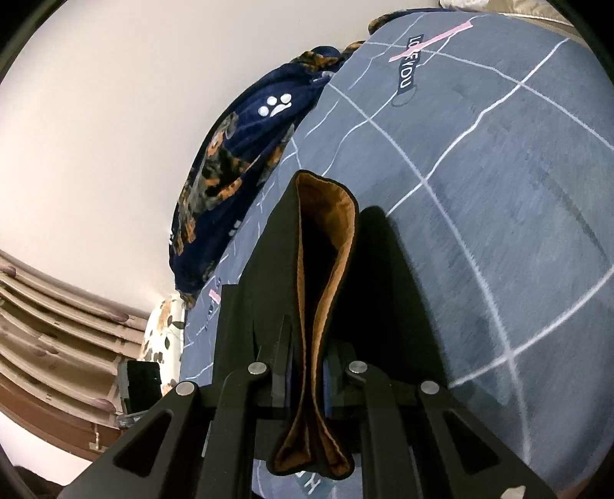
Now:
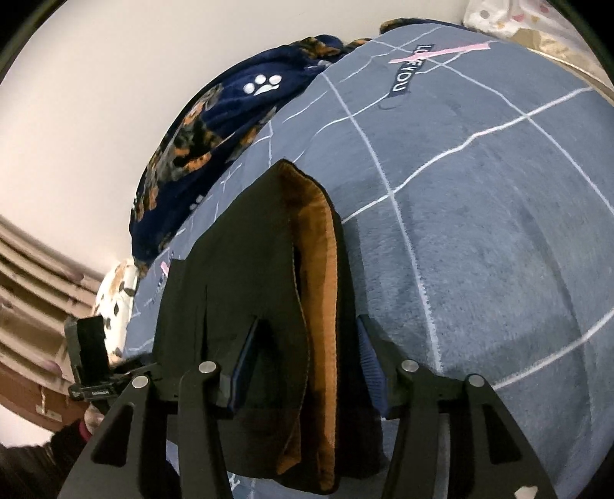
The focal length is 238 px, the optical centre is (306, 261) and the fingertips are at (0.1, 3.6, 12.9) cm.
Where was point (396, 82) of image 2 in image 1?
[401, 78]
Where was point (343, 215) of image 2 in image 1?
[386, 209]
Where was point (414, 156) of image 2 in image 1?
[436, 143]
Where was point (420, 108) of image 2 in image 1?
[428, 98]
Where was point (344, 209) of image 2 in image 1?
[385, 203]
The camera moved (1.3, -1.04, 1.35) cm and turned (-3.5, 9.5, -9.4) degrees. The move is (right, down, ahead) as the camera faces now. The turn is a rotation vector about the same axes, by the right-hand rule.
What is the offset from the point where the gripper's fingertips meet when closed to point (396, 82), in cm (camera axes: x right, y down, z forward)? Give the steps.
In image 1: (401, 78)
Lens distortion: too large to triangulate
Depth by eye ~ 18.5 cm
Right of the camera ~ 9.6 cm
Down from the camera ~ -19.0 cm
Offset = (right, down, depth) - fingertips = (9.6, -19.0, 18.5) - (0.1, 3.6, 12.9) = (9.5, -22.6, 5.6) cm
Between the fingers? no
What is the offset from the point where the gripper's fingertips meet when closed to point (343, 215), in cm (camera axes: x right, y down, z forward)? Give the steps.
In image 1: (386, 209)
Lens distortion: too large to triangulate
Depth by eye ~ 16.7 cm
Right of the camera = (x - centre x) * depth / focal length = (343 - 306) * 16.7 / 238 = 2.6 cm
Down from the camera = (y - centre y) * depth / focal length = (215 - 261) * 16.7 / 238 = -3.2 cm
Offset = (right, down, depth) - fingertips = (2.6, -3.2, 16.7) - (0.1, 3.6, 12.9) = (2.5, -6.8, 3.8) cm
Between the fingers? no
